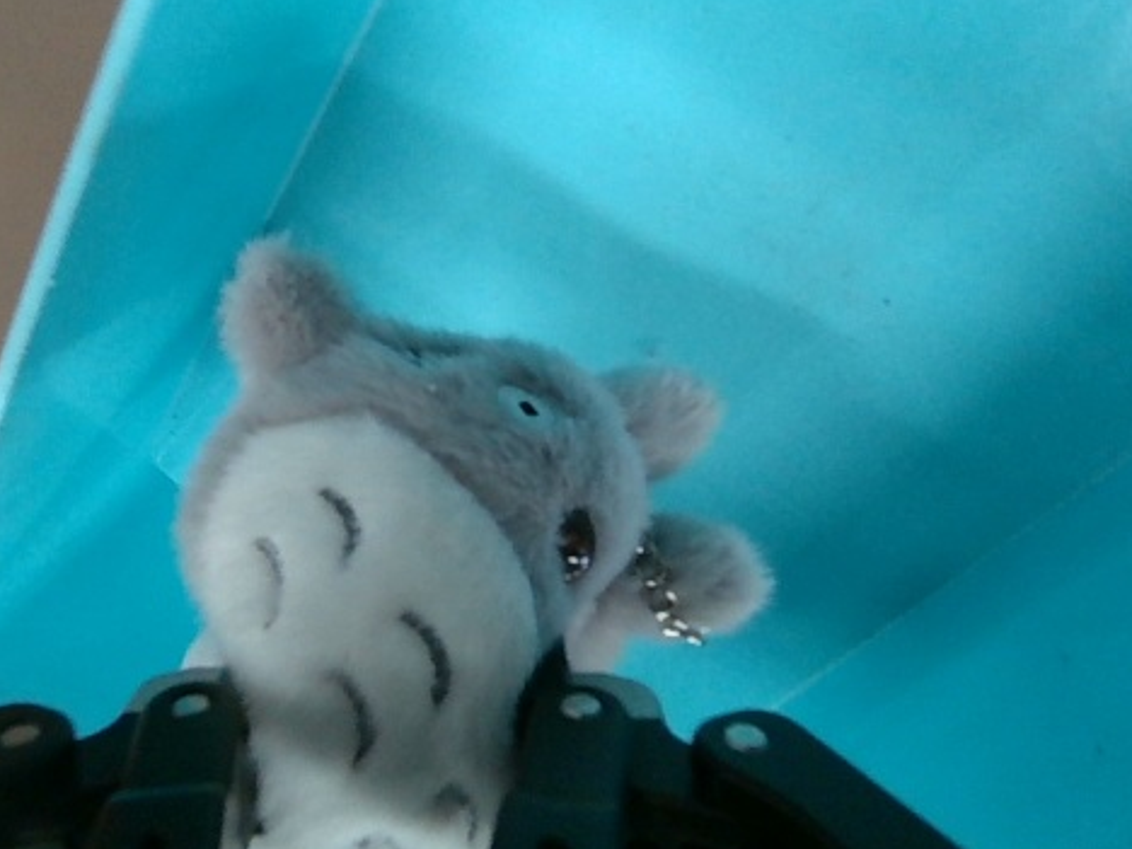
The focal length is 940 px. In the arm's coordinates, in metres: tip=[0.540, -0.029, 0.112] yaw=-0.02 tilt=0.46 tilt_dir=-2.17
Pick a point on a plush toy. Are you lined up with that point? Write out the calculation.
Plush toy: pixel (414, 521)
Where the gripper would land: (534, 352)
Error right in the image ≈ 0.010 m (measured parallel to the ground, though from here the point appears left of the landing spot)
Error up in the image ≈ 0.050 m (measured parallel to the ground, though from here the point appears below the landing spot)
Image right, in the arm's axes = (cos(yaw), sin(yaw)) = (cos(-0.02), sin(-0.02)) = (1.000, -0.020)
Image up, in the arm's axes = (-sin(yaw), cos(yaw)) = (0.020, 1.000)
Move = error right · image right + error up · image up = 0.010 · (1.000, -0.020) + 0.050 · (0.020, 1.000) = (0.011, 0.050) m
Goal = tip + move = (0.540, -0.029) + (0.011, 0.050) = (0.551, 0.021) m
Length of the move = √(0.011² + 0.050²) = 0.051 m
Lined up (within 0.02 m)? 0.051 ≥ 0.02, so no
